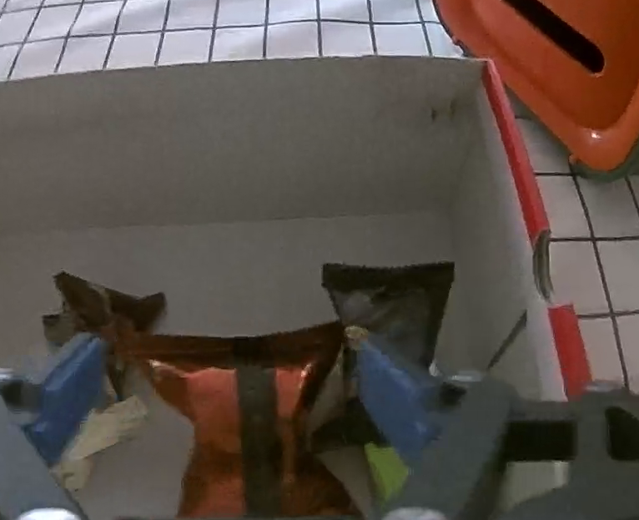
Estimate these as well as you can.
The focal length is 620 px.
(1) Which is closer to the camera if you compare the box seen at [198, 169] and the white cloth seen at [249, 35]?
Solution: box
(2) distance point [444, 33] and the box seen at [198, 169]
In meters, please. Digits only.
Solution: 0.229
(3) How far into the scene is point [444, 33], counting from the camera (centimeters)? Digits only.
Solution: 42.4
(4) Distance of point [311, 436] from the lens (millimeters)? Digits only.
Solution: 244
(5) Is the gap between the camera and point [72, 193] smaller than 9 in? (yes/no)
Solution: no
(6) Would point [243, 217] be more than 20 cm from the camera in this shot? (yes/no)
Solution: yes
